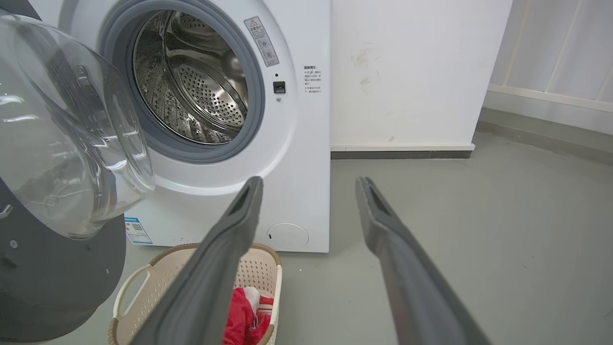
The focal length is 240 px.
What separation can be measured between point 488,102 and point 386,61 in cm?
92.0

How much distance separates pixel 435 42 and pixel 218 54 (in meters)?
0.80

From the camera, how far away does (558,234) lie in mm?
698

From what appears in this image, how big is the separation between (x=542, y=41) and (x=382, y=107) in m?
0.92

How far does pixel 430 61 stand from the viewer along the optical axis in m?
0.92

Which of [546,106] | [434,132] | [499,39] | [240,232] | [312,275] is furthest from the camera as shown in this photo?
[546,106]

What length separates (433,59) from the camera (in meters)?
0.91

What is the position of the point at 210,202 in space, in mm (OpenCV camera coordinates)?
(-238, 83, 603)

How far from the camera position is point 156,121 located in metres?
0.57

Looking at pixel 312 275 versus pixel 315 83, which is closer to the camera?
pixel 315 83

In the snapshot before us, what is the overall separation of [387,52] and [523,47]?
87.2cm

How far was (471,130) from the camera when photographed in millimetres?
1039

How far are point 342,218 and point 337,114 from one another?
47.8cm

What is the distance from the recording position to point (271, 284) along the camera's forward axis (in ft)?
1.88

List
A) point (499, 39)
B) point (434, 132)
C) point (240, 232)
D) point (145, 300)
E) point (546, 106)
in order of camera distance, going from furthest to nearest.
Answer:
point (546, 106) → point (434, 132) → point (499, 39) → point (145, 300) → point (240, 232)

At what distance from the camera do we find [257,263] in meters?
0.57

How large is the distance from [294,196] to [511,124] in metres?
1.43

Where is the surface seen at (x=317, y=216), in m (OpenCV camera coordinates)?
(0.034, 0.116, 0.597)

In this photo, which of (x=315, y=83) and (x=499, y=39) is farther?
(x=499, y=39)

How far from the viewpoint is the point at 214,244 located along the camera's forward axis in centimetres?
7.8

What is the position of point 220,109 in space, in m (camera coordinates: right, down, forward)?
(-0.312, -0.227, 0.882)

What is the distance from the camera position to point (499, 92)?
1342mm

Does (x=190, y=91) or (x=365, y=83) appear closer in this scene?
(x=190, y=91)
